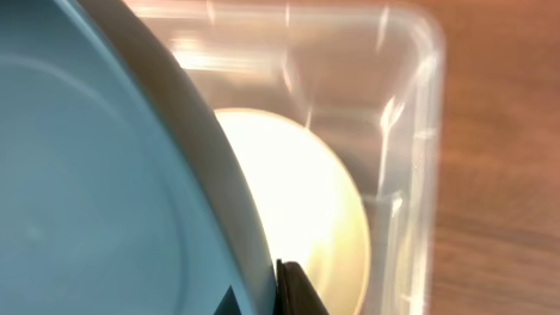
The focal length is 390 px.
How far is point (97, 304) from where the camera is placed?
12.3cm

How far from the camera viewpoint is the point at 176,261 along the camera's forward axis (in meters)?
0.110

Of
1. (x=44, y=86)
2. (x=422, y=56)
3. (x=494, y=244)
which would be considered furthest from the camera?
(x=494, y=244)

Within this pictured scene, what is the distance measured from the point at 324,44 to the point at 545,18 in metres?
0.252

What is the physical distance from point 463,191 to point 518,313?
9.7 cm

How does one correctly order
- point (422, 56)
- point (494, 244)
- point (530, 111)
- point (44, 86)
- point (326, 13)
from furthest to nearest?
1. point (530, 111)
2. point (494, 244)
3. point (326, 13)
4. point (422, 56)
5. point (44, 86)

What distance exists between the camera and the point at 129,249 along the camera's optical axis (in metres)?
0.113

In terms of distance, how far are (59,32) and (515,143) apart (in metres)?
0.351

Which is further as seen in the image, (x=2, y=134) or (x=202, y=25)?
(x=202, y=25)

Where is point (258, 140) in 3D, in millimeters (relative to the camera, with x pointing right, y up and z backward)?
(-18, 15, -320)

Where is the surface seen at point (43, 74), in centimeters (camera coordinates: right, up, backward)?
(-6.1, 2.1, -9.7)

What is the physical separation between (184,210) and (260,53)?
18.8 centimetres

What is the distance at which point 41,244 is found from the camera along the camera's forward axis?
0.118 m

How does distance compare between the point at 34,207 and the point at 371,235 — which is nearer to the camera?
the point at 34,207

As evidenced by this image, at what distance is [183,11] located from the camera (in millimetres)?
267

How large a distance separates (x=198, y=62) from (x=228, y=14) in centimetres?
5.0

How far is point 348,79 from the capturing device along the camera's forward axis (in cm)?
27.0

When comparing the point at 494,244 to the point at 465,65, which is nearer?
the point at 494,244

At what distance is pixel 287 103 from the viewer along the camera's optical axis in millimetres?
310

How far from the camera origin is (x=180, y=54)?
0.288 metres

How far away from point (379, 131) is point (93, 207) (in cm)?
28.2

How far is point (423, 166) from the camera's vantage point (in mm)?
211

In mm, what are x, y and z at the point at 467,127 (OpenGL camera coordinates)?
(166, 27, -341)
